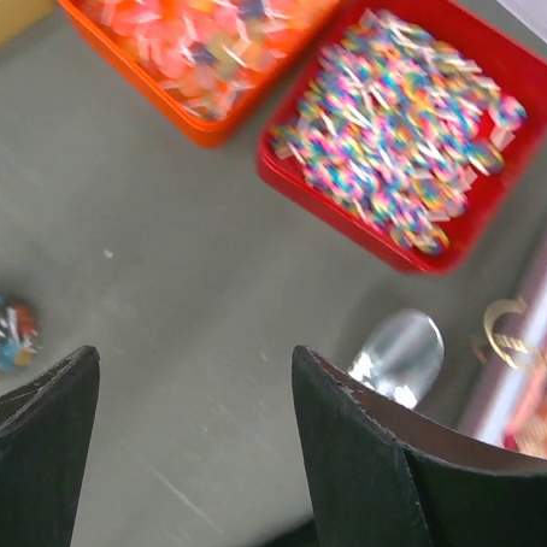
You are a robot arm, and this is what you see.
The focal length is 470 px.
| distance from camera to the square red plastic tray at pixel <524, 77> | 380 mm |
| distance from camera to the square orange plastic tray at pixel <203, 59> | 416 mm |
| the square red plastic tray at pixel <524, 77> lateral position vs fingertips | right: 264 mm |
